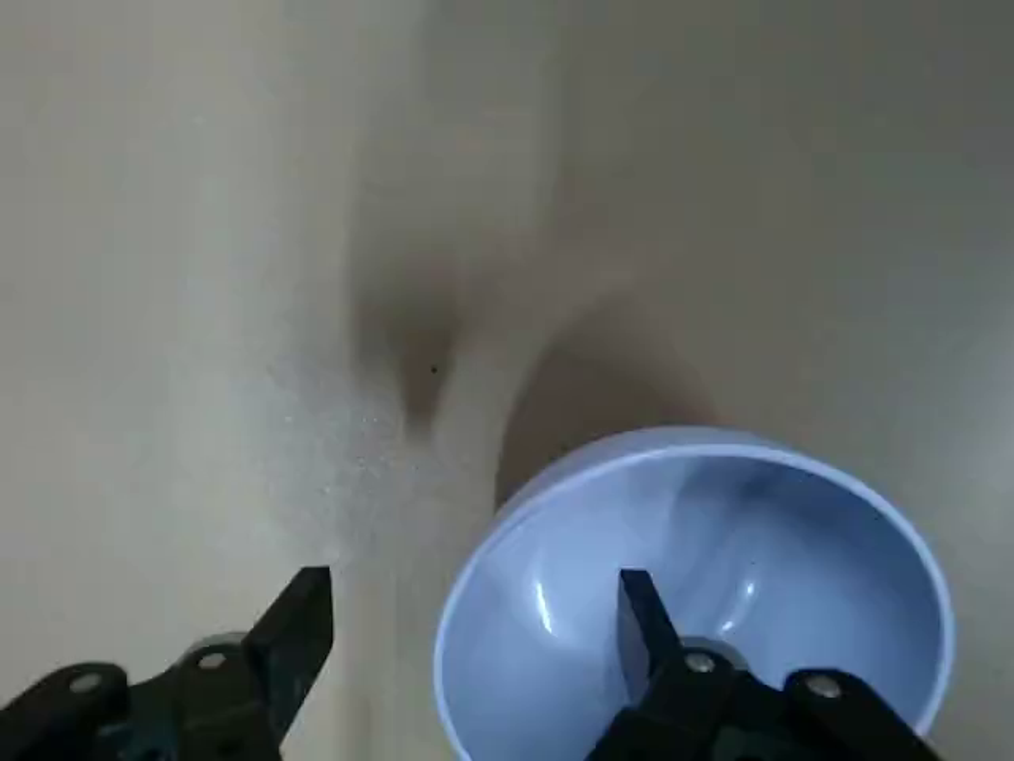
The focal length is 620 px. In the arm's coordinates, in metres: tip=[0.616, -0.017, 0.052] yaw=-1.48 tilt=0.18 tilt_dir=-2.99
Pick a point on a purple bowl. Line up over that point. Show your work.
Purple bowl: pixel (697, 569)
Where the gripper would land: (486, 482)
Error right in the picture ≈ 0.072 m
Error up in the picture ≈ -0.027 m
Picture right, in the arm's axes = (cos(yaw), sin(yaw)) = (cos(-1.48), sin(-1.48)) = (0.091, -0.996)
Picture up, in the arm's axes = (-sin(yaw), cos(yaw)) = (0.996, 0.091)
Move = error right × picture right + error up × picture up = 0.072 × (0.091, -0.996) + (-0.027) × (0.996, 0.091) = (-0.020, -0.074) m
Goal = tip + move = (0.616, -0.017) + (-0.020, -0.074) = (0.596, -0.091) m
Length of the move = √((-0.020)² + (-0.074)²) = 0.077 m
Already lined up (within 0.02 m)? 0.077 ≥ 0.02, so no
